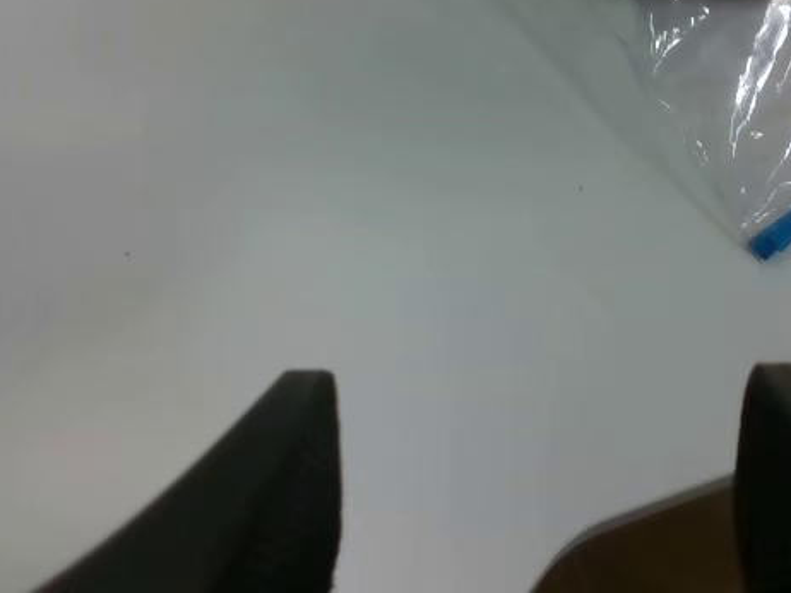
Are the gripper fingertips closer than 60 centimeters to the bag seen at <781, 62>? yes
